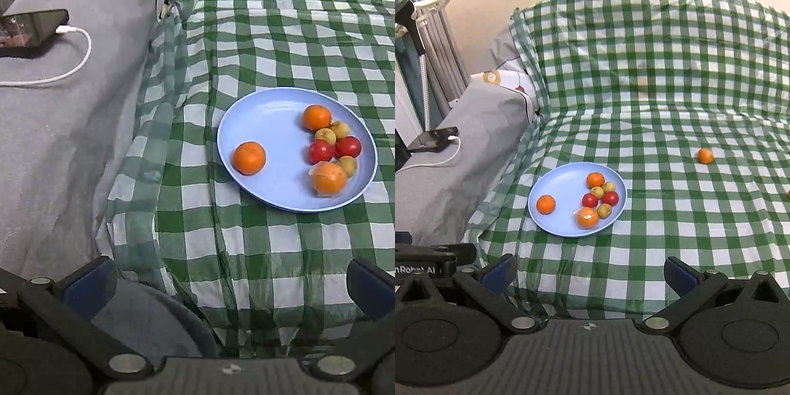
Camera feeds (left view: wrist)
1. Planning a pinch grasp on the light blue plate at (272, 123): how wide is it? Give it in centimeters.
19.6 centimetres.
